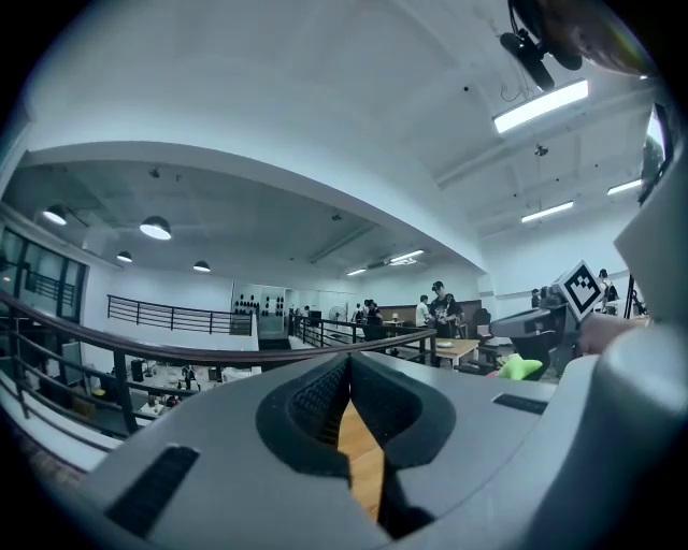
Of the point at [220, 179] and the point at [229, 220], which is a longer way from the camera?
the point at [229, 220]
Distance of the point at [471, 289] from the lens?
about 4.02 metres
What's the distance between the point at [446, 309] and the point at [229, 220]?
about 5.22 metres
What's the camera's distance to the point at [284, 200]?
about 3.10 metres
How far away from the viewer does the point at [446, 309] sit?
about 2.45 metres
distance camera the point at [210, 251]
about 4.36 metres
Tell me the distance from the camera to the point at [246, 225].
about 3.84 metres
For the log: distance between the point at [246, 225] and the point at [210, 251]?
about 1.93 metres
